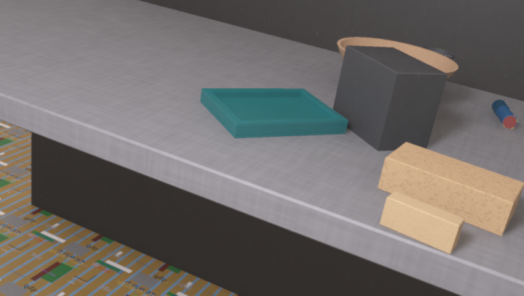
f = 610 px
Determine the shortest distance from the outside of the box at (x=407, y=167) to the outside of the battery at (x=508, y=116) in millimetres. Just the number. 242
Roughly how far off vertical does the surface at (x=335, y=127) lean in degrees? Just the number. 0
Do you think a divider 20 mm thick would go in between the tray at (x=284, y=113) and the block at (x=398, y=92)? No
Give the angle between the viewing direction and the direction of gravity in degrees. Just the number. 67
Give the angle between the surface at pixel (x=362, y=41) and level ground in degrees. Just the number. 62
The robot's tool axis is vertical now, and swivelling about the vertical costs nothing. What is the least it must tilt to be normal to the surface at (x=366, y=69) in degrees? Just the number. 90
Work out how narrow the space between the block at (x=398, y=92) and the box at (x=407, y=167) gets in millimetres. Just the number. 45
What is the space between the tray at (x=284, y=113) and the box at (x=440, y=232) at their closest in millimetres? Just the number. 164
